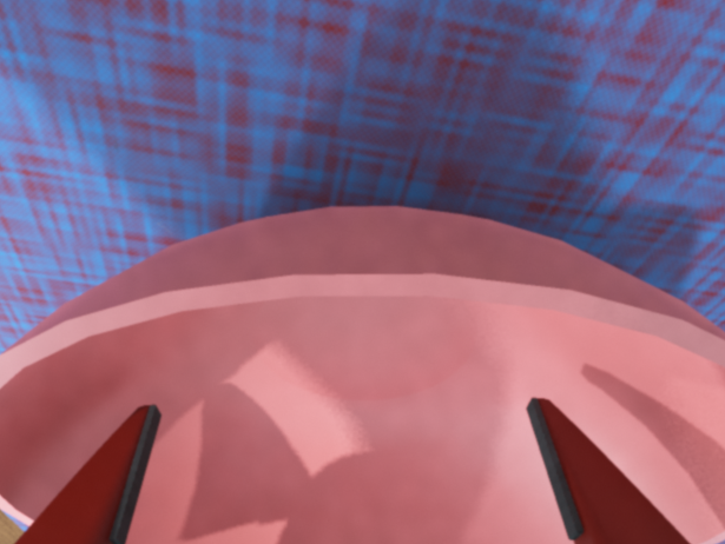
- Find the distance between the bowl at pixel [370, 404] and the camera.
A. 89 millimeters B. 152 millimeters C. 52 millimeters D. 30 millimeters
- B
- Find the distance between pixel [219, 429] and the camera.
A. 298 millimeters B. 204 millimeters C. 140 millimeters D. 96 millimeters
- C
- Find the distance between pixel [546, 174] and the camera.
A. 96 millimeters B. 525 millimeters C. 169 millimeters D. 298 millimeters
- A
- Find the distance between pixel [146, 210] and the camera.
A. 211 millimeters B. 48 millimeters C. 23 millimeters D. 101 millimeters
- D
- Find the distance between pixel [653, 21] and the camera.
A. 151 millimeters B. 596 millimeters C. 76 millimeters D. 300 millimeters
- C
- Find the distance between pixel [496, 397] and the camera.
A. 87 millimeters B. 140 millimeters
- B
